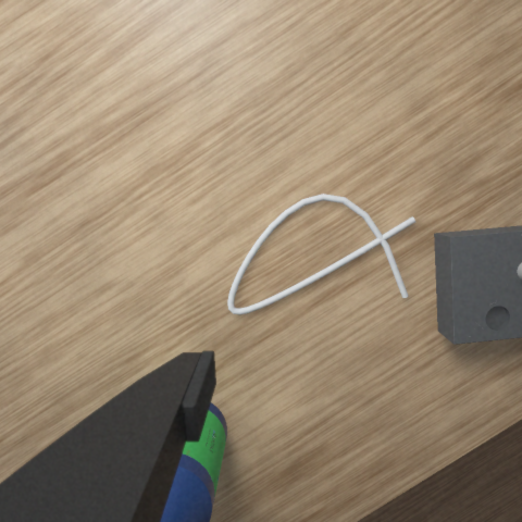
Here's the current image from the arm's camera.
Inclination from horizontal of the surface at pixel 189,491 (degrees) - 57 degrees
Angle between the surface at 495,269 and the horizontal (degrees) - 0 degrees
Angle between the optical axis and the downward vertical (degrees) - 8 degrees
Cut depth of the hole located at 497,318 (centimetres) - 0.6cm
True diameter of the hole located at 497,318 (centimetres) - 2.0cm
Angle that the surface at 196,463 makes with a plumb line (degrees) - 0 degrees
